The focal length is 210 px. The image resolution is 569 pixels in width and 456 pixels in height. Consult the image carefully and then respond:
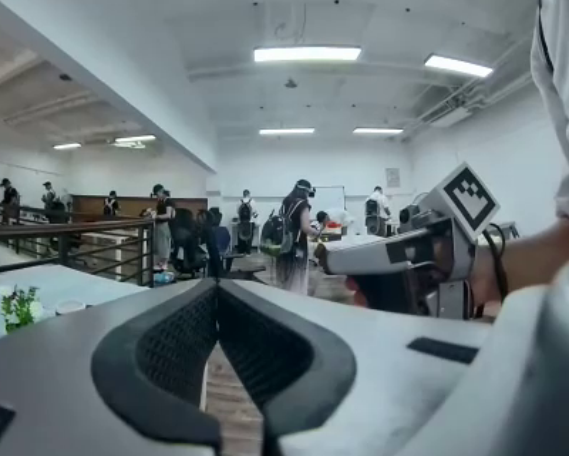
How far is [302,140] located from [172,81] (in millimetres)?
4137

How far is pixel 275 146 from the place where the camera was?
5795 millimetres

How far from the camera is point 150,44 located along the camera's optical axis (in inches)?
62.37

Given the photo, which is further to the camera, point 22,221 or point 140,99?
point 22,221

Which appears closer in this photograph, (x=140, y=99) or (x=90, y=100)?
(x=140, y=99)

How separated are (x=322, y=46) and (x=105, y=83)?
232.2cm

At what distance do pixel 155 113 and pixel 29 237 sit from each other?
201.9cm

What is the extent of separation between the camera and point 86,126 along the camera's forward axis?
12.516 ft

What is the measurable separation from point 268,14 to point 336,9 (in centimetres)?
96.6

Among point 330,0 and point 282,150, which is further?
point 282,150

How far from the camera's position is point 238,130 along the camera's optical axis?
17.565ft

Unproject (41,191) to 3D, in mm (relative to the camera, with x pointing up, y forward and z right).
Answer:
(621, 3697, -6962)

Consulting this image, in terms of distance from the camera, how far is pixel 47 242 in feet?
7.832

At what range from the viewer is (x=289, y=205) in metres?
2.437

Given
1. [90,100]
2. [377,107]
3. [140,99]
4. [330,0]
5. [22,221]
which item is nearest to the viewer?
[140,99]

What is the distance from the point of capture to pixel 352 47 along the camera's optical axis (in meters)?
2.002

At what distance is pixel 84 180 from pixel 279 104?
6.087 m

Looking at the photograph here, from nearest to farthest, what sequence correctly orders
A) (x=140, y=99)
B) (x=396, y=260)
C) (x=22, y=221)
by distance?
(x=396, y=260) < (x=140, y=99) < (x=22, y=221)

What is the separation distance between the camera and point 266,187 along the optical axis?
19.407ft

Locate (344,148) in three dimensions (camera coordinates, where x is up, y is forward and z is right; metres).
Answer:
(2.197, 6.113, 1.833)

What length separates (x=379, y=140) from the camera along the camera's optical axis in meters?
6.257

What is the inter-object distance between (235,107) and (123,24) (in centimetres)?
337.3

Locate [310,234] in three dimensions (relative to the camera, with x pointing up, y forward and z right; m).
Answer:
(-0.071, 2.424, 0.283)
